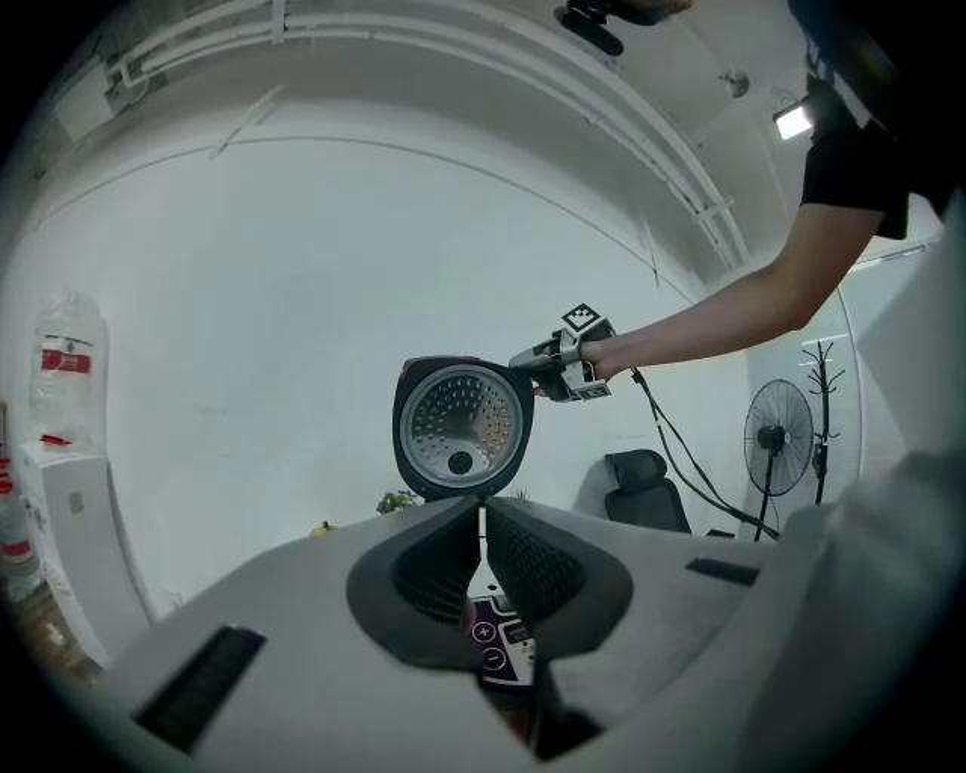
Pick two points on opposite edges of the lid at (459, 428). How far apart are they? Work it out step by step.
True span ≈ 26.5 cm
Opposite edges: (393, 428), (530, 428)
Span in the image = 530 − 393 = 137 px
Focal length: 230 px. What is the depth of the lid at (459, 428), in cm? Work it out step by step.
Depth = focal length × true span / span in the image = 230 × 26.5 / 137 = 44.5 cm
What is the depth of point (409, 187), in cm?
67.3
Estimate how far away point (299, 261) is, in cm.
52.0
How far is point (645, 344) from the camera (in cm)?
31.7
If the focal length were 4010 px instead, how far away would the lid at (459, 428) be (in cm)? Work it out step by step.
Depth = focal length × true span / span in the image = 4010 × 26.5 / 137 = 775.7 cm
